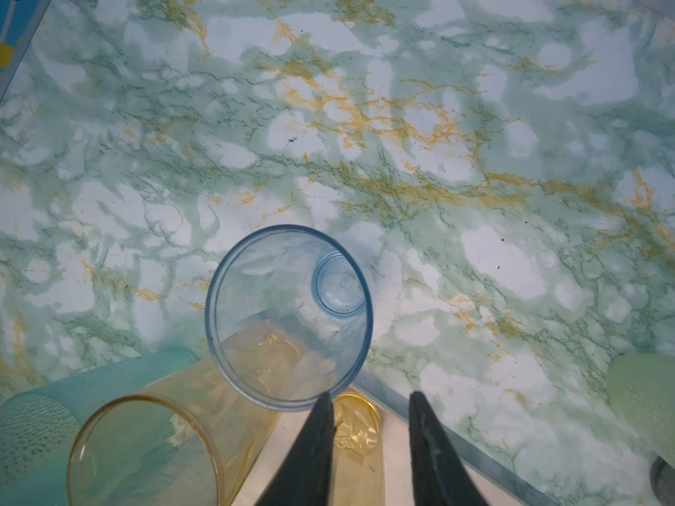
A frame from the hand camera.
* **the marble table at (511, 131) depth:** 0.250 m
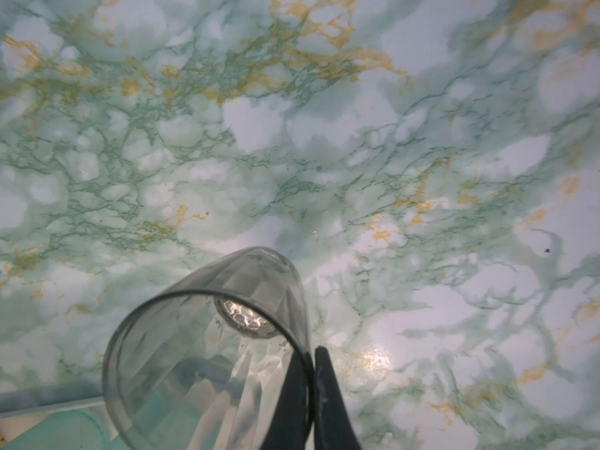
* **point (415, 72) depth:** 0.189 m
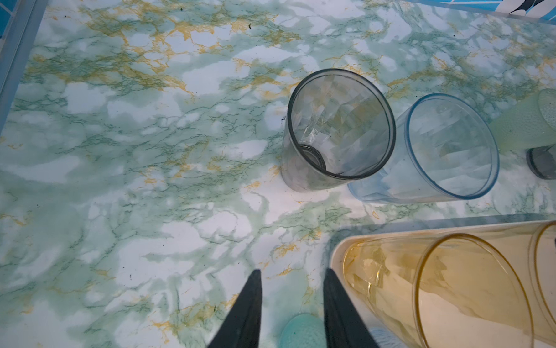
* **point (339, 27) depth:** 0.356 m
